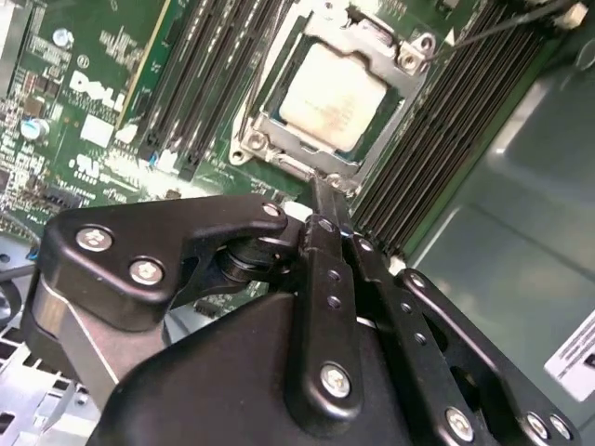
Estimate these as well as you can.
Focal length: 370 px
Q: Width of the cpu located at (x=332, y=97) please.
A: 4.3 centimeters
